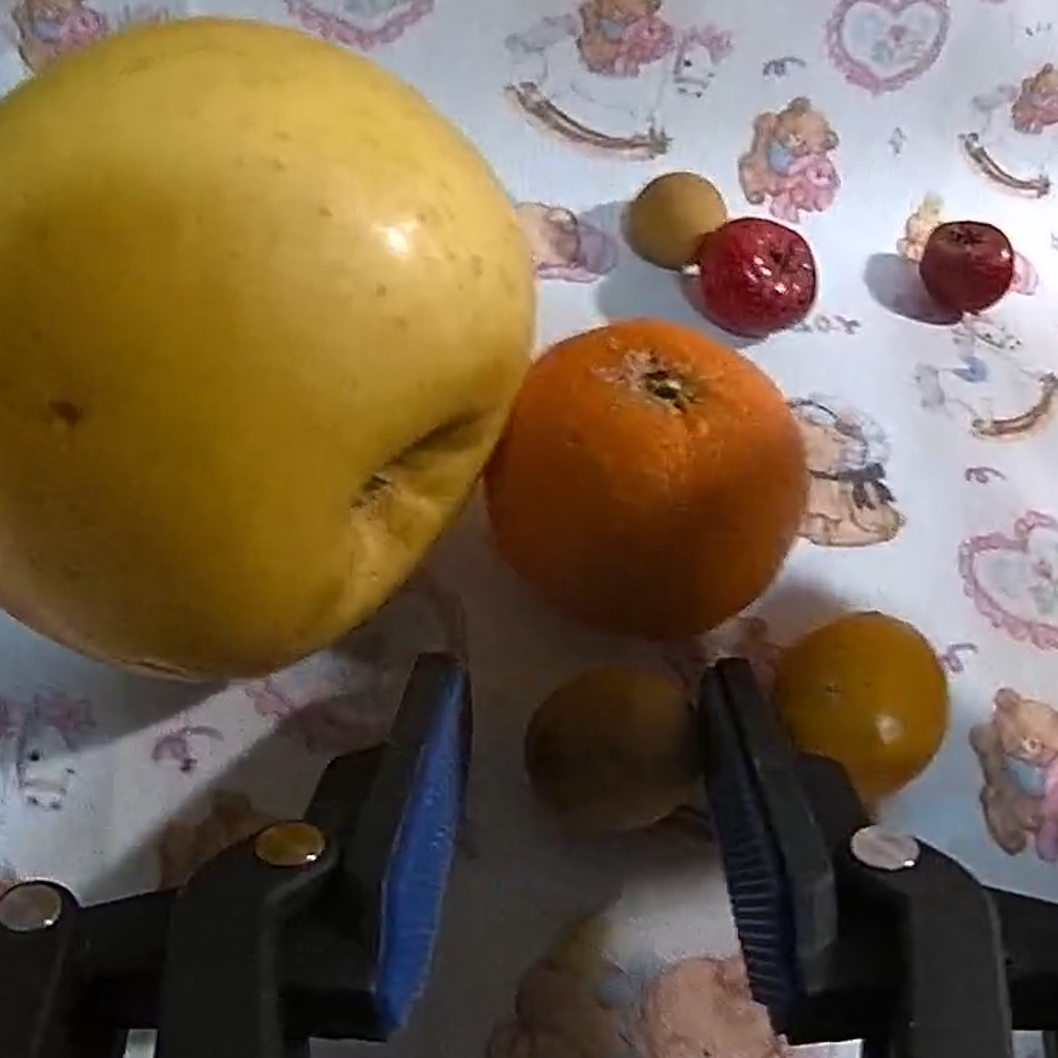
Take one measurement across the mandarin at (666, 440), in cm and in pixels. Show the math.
Actual size ≈ 4.6 cm
Edges: (590, 624), (709, 339)
Size in pixels = √((709 - 590)² + (624 - 339)²) = 309 px
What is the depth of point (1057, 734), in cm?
13.8
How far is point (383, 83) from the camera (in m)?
0.09
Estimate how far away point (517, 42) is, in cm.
18.5
